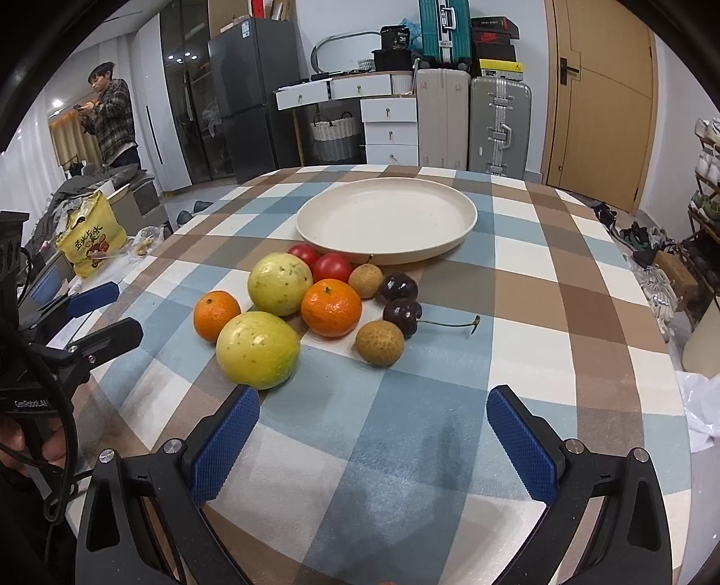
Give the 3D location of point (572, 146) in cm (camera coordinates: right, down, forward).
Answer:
(181.7, -151.5, 168.9)

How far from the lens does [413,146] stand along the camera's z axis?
1849mm

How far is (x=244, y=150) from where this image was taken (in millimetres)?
2282

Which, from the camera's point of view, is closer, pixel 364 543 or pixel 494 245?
pixel 364 543

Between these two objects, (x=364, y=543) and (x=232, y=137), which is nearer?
(x=364, y=543)

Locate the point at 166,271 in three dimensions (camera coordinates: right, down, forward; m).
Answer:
(-0.308, -0.060, 0.323)

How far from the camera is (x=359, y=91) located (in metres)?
1.686

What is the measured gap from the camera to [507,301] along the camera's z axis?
227 millimetres

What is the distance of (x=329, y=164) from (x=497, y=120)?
1.445 meters

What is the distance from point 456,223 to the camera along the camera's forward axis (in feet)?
1.032

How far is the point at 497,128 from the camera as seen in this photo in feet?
4.731

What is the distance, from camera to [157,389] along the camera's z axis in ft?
0.597

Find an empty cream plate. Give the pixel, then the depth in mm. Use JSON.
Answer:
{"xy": [387, 218], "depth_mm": 341}

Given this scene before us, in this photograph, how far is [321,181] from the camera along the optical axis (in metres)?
0.498

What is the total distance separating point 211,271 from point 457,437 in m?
0.324

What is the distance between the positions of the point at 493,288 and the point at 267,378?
0.204m

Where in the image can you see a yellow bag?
[90, 238]

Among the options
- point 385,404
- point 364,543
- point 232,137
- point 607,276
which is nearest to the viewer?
point 364,543

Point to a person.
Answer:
[112,121]

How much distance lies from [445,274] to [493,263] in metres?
0.059
